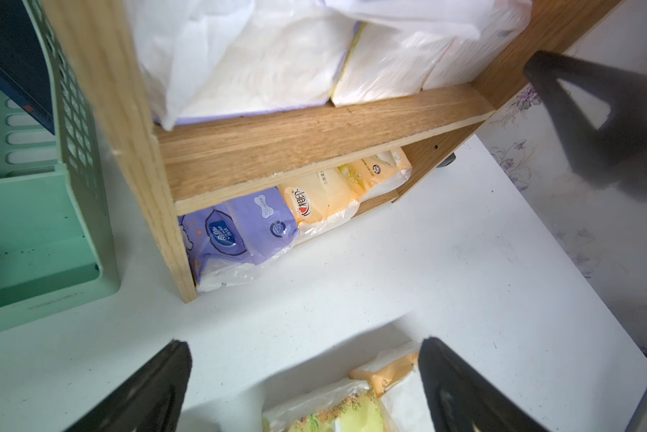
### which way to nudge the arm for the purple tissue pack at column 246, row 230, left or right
left

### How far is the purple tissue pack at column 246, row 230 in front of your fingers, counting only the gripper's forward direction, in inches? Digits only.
4.7

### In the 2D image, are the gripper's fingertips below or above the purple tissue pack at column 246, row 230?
below

